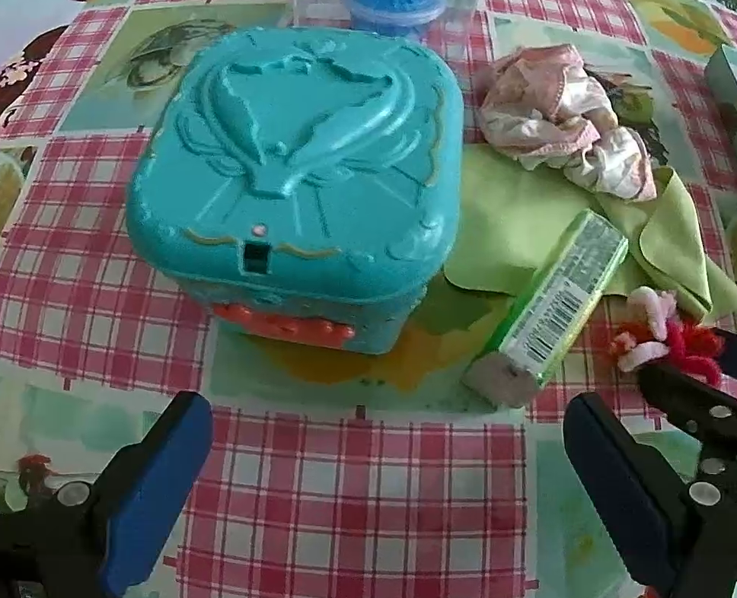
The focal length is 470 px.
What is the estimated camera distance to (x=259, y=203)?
3.85 inches

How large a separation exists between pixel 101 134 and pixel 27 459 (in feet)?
0.540

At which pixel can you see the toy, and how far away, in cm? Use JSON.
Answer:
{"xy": [665, 335], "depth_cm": 15.8}

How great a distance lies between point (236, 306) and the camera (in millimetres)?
124

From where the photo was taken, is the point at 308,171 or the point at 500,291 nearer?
the point at 308,171

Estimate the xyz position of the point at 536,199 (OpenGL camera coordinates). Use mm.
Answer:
(74, 43, -194)

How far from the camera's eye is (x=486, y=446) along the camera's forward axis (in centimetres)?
16.1

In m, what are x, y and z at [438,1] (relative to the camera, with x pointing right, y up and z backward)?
(0.037, 0.158, -0.211)

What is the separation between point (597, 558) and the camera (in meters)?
0.141

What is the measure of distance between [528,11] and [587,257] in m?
0.216

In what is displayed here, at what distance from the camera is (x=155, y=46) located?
233 millimetres

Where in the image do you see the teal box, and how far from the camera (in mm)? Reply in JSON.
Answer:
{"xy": [296, 173], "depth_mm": 99}

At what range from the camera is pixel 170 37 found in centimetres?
23.6

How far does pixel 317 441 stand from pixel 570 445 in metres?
0.089

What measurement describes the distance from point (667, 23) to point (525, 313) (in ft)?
1.060

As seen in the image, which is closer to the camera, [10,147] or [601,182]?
[601,182]

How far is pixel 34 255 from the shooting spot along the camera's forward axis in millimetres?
182

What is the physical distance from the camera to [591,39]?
0.248m

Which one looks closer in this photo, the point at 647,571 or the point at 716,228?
the point at 647,571
